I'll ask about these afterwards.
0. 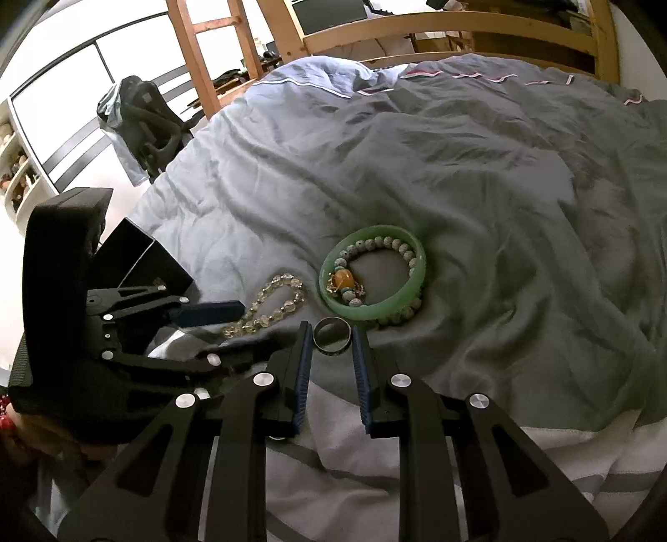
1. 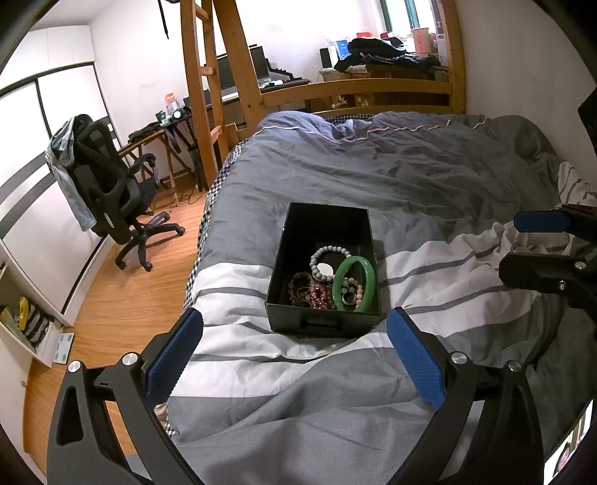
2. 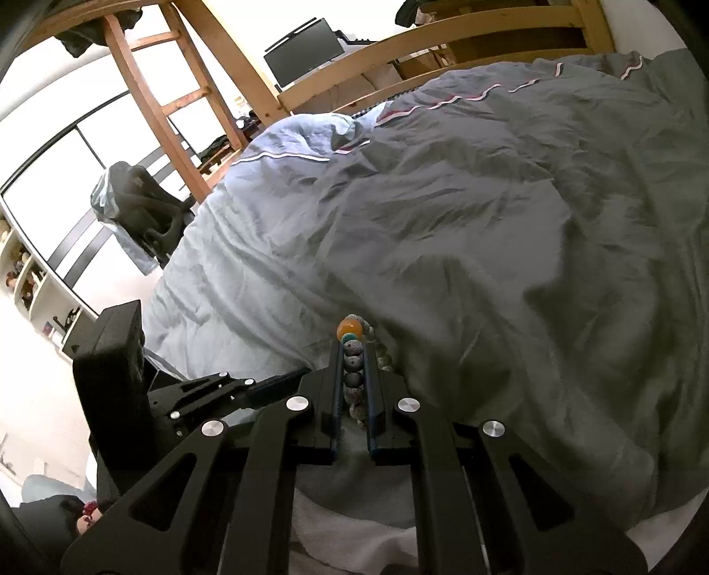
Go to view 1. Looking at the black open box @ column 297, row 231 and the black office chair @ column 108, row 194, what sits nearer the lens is the black open box.
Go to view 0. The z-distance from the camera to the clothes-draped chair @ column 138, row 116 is 90 cm.
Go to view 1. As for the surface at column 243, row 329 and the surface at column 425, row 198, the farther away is the surface at column 425, row 198.
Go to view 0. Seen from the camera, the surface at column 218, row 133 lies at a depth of 38 cm.
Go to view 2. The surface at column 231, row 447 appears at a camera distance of 6 cm.
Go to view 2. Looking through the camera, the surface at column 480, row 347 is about 12 cm away.
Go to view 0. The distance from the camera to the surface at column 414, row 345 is 13 cm.
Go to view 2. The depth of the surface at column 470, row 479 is 6 cm.
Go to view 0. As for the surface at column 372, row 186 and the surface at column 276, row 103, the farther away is the surface at column 276, row 103.
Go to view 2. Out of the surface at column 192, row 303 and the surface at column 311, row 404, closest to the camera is the surface at column 311, row 404.
